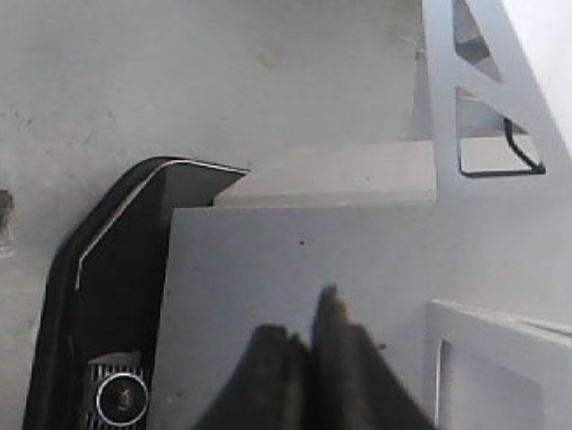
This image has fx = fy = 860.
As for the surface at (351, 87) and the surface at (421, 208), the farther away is the surface at (351, 87).
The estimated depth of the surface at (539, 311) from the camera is 19.5 inches.
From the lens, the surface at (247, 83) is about 45.9 inches away.
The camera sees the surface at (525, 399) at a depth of 17.8 inches.
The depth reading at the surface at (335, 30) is 48.8 inches.
